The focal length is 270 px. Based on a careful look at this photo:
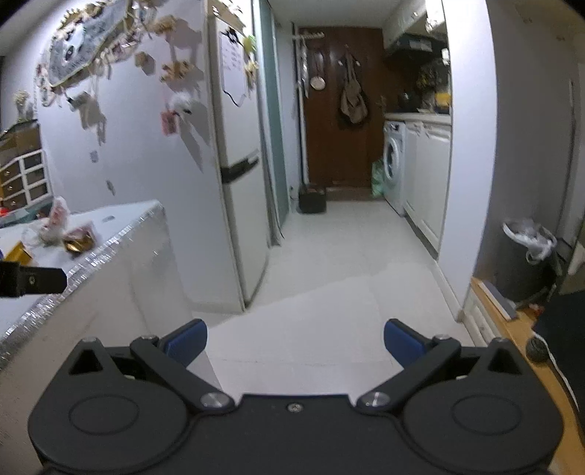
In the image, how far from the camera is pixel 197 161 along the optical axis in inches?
40.07

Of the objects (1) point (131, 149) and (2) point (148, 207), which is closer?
(2) point (148, 207)

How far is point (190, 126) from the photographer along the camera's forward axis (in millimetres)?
957

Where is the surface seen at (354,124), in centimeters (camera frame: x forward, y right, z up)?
(278.0, 67.1, 124.6)

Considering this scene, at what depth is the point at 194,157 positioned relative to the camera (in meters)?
1.012

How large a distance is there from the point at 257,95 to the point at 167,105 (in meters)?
0.658

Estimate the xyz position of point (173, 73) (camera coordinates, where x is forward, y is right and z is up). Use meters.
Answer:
(0.854, -0.463, 0.644)

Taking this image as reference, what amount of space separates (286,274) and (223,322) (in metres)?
0.512

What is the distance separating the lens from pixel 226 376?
962mm

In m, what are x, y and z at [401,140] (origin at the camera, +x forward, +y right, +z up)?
(2.086, 0.910, 0.834)

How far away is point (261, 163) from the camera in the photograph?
1564mm

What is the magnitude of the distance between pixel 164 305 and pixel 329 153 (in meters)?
2.750

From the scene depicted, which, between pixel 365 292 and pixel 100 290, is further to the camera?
pixel 365 292

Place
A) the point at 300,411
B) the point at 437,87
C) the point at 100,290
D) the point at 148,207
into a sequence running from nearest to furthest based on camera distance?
1. the point at 300,411
2. the point at 100,290
3. the point at 148,207
4. the point at 437,87

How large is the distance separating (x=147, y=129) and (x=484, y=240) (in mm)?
1465

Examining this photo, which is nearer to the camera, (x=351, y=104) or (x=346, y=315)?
(x=346, y=315)

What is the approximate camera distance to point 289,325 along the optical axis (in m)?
1.221

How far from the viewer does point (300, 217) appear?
245.4 cm

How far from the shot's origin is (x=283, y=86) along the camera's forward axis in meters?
2.410

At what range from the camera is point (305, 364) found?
3.286ft

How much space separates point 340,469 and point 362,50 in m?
3.286

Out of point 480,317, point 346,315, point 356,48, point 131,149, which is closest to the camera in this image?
point 480,317

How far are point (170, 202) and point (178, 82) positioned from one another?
513mm
